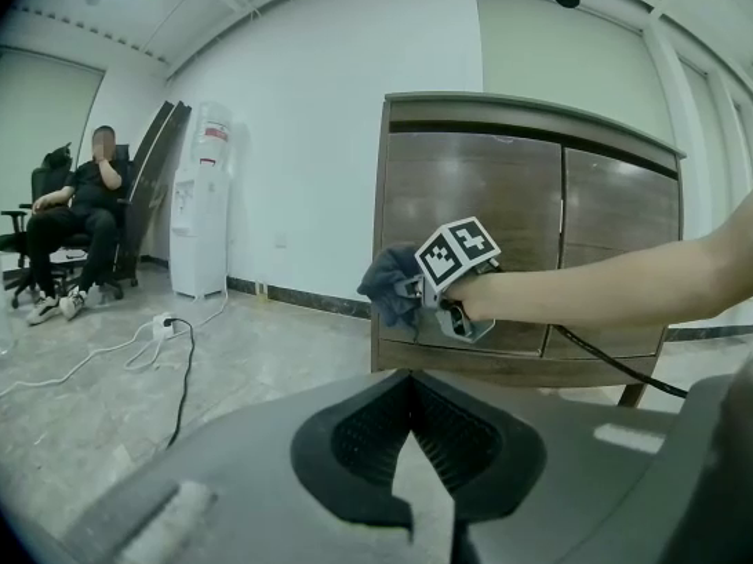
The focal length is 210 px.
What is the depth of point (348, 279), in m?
1.019
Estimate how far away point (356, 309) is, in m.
1.027
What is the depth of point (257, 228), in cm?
109.5
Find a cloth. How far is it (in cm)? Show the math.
Position in the image: (395, 265)
Opposite edges: (388, 247), (388, 326)
Size in pixels = 326 - 247 = 79 px
Actual size ≈ 14.9 cm
Depth = focal length × actual size / size in pixels = 210 × 14.9 / 79 = 39.6 cm
